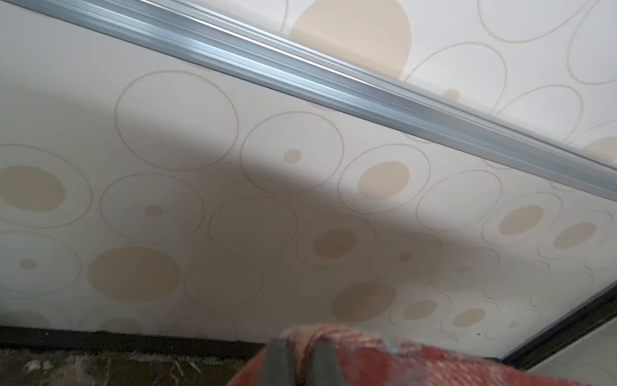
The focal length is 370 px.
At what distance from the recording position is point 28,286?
428mm

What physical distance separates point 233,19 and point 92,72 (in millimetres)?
122

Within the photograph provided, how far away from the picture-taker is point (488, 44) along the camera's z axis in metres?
0.31

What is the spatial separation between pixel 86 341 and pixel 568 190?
25.15 inches

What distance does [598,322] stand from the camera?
0.70 metres

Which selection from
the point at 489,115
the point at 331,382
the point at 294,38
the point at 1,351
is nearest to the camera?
the point at 331,382

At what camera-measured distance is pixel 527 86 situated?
34.4 centimetres

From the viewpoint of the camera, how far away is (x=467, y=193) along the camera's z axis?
1.473ft

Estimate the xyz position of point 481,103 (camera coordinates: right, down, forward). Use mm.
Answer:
(166, -82, 350)

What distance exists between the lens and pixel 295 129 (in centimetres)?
34.3

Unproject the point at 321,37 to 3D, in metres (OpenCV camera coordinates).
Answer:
(0.009, -0.115, 0.277)

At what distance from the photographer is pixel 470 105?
350mm

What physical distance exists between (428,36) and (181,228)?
31.1cm

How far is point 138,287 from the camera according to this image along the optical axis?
1.536 ft

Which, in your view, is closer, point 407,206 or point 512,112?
point 512,112

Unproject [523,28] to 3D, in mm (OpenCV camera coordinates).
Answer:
(180, -130, 300)

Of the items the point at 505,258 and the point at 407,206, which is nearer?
the point at 407,206

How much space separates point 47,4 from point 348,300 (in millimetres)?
503

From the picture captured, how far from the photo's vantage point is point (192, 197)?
1.256 feet

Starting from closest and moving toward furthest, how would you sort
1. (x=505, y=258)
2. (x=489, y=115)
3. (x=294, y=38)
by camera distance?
(x=294, y=38)
(x=489, y=115)
(x=505, y=258)

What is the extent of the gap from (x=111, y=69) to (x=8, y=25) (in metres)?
0.07

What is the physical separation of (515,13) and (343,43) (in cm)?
14.1

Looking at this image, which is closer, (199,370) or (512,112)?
(512,112)
